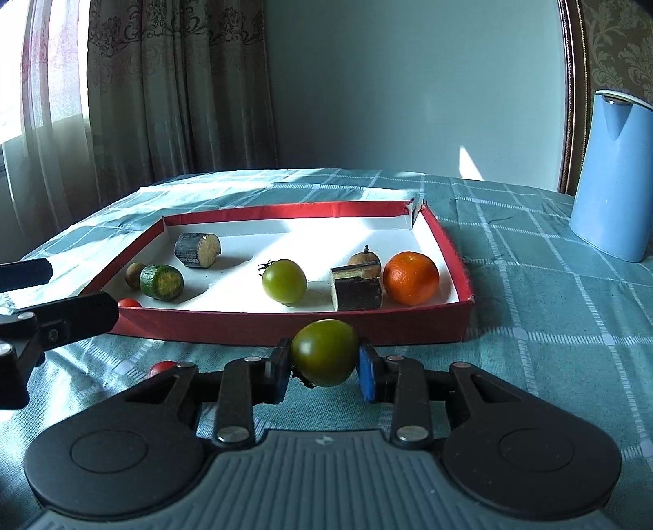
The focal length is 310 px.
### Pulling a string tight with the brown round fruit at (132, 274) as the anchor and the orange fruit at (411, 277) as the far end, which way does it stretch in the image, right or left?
right

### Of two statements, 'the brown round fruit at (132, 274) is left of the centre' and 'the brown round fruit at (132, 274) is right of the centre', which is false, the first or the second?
the second

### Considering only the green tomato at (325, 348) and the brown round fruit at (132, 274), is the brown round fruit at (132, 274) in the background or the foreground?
the background

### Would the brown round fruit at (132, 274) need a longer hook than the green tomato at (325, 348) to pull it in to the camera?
yes

